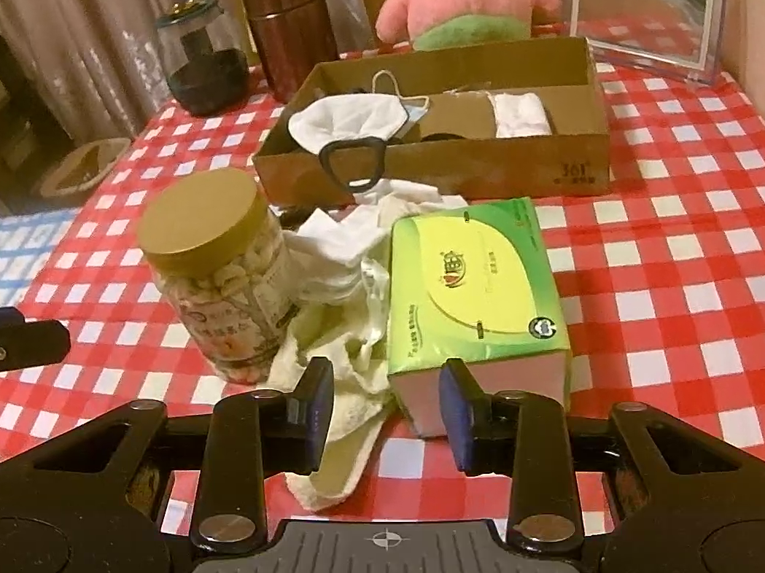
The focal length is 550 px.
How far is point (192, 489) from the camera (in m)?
0.32
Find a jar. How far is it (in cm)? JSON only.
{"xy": [206, 234], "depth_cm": 33.0}
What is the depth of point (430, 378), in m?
0.28
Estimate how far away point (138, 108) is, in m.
2.02
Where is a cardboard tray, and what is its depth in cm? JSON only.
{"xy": [567, 162], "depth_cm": 44.9}
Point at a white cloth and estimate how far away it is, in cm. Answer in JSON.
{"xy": [518, 116], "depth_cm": 54.7}
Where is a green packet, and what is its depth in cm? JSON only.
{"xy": [474, 290], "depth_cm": 30.7}
